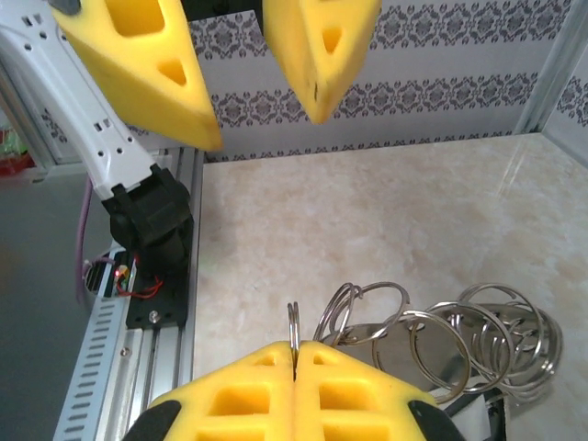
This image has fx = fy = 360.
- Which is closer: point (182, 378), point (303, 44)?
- From the camera's viewpoint, the closer of point (182, 378) and point (303, 44) is point (303, 44).
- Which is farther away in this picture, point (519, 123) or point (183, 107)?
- Comparing point (183, 107) and point (519, 123), the more distant object is point (519, 123).
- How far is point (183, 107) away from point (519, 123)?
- Measured in 3D, the distance from point (183, 107) to point (519, 123) is 93.6 centimetres.
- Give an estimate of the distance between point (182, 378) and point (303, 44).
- A string stretched from point (182, 378) to point (303, 44) would measure 38.8 centimetres.
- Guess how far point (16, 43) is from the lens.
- From the viewpoint of this photo, point (16, 43) is 32.4 centimetres away.
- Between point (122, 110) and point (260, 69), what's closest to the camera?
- From the camera's viewpoint, the closer of point (122, 110) and point (260, 69) is point (122, 110).
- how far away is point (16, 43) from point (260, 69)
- Point (260, 69) and point (16, 43) sit about 39.6 centimetres from each other.
